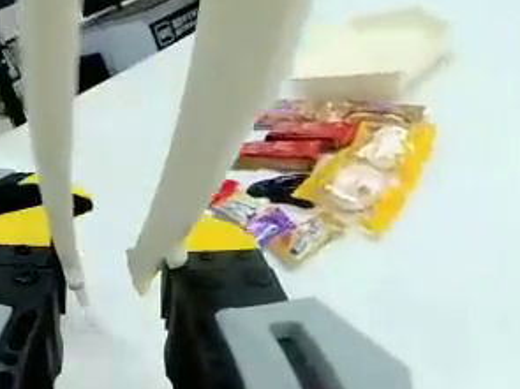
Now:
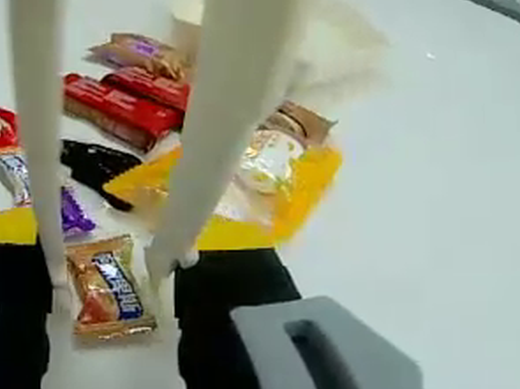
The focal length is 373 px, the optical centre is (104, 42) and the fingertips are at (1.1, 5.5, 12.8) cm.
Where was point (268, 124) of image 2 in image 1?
[380, 123]
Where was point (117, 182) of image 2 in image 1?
[301, 191]
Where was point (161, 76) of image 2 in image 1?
[303, 122]
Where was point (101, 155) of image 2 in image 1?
[285, 181]
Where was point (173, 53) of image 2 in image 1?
[307, 103]
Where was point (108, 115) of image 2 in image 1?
[279, 158]
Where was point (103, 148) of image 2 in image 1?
[283, 178]
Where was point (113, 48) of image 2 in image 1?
[265, 115]
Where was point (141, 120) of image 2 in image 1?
[302, 152]
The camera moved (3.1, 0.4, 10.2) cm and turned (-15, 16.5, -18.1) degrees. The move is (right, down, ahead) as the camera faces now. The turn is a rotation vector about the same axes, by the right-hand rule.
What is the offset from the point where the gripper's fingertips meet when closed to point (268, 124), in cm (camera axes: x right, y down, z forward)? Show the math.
Match in image 1: (380, 123)
Lens distortion: too large to triangulate
Depth ≈ 18.9 cm
Right of the camera ≈ 9.1 cm
Down from the camera ≈ 4.5 cm
Offset = (right, down, depth) − fingertips = (9.1, 4.5, 18.9) − (1.1, 5.5, 12.8) = (8.0, -1.0, 6.1) cm
Between the fingers? no
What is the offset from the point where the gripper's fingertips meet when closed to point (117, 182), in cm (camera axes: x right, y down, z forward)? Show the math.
Match in image 1: (301, 191)
Lens distortion: too large to triangulate
Depth ≈ 15.5 cm
Right of the camera ≈ 0.5 cm
Down from the camera ≈ 6.1 cm
Offset = (right, down, depth) − fingertips = (0.5, 6.1, 15.5) − (1.1, 5.5, 12.8) = (-0.6, 0.6, 2.7) cm
Between the fingers? no
